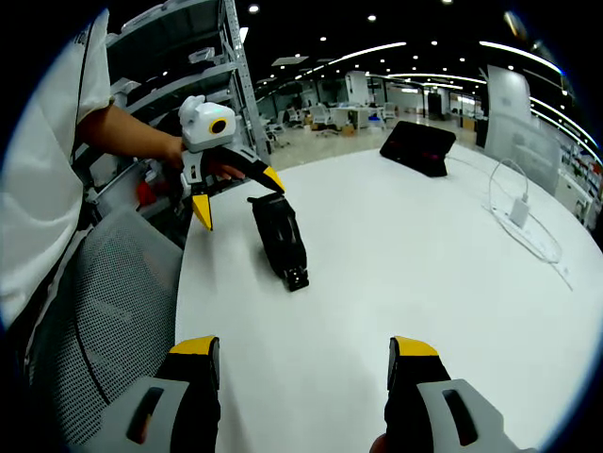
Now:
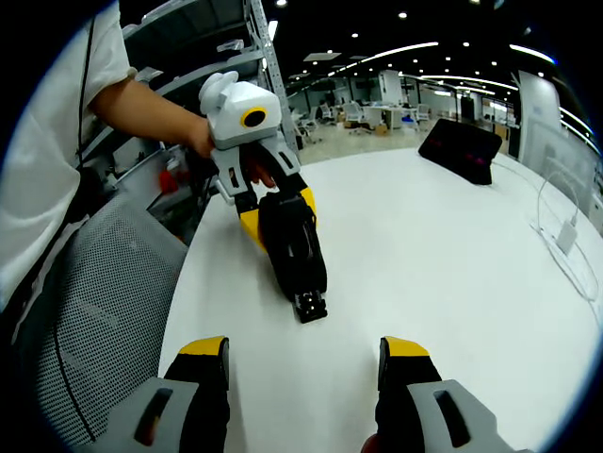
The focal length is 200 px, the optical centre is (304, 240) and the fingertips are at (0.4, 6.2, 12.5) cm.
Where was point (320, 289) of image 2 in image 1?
[302, 265]
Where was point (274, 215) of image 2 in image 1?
[266, 211]
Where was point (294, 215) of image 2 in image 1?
[281, 210]
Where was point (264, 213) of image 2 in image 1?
[257, 210]
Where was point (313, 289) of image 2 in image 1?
[296, 265]
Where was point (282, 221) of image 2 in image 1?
[272, 214]
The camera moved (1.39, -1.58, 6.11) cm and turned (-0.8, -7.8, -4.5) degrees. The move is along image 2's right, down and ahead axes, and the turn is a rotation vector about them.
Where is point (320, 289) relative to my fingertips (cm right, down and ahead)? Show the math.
In image 1: (302, 265)
Lens distortion: small
Without the rotation = (302, 265) rotated by (0.8, 7.8, 4.5) degrees = (327, 263)
Parallax in y = 263 − 289 = -26 px
Pixels from centre = 263 − 240 = 23 px
Depth = (focal length × move down − pixels from centre × move ahead) ÷ parallax = (200 × (-1.58) − 23 × 6.11) ÷ (-26) = (-316 − 140.53) ÷ (-26) = -456.53 ÷ (-26) = 17.6 cm
Right of the camera = (x − centre x) × depth ÷ focal length = (320 − 304) × 17.6 ÷ 200 = 1.4 cm
Down from the camera = (y − centre y) × depth ÷ focal length = (289 − 240) × 17.6 ÷ 200 = 4.3 cm
Offset = (right, down, depth) − fingertips = (1.4, 4.3, 17.6) − (0.4, 6.2, 12.5) = (1.0, -1.9, 5.1) cm
Between the fingers? no
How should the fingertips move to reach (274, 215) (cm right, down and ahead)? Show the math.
In image 1: (266, 211)
Lens distortion: small
Without the rotation = (266, 211) rotated by (0.8, 7.8, 4.5) degrees = (296, 207)
Parallax in x = 296 − 274 = 22 px
Pixels from centre = 296 − 304 = -8 px
Depth = (focal length × move right − pixels from centre × move ahead) ÷ parallax = (200 × 1.39 − (-8) × 6.11) ÷ 22 = (278 − (-48.88)) ÷ 22 = 326.88 ÷ 22 = 14.9 cm
Right of the camera = (x − centre x) × depth ÷ focal length = (274 − 304) × 14.9 ÷ 200 = -2.2 cm
Down from the camera = (y − centre y) × depth ÷ focal length = (215 − 240) × 14.9 ÷ 200 = -1.9 cm
Offset = (right, down, depth) − fingertips = (-2.2, -1.9, 14.9) − (0.4, 6.2, 12.5) = (-2.6, -8.1, 2.4) cm
Between the fingers? no
